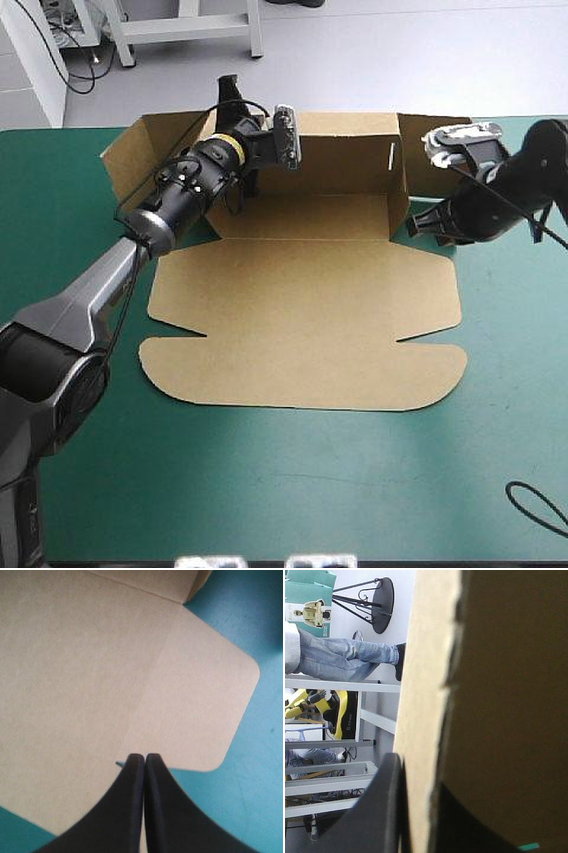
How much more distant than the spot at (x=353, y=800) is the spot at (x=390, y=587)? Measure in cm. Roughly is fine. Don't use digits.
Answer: Fifty-four centimetres
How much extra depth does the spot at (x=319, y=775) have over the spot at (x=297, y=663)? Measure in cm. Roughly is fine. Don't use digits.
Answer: One hundred twenty-one centimetres
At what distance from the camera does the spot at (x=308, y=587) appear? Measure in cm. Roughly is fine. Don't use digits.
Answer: Two hundred eight centimetres
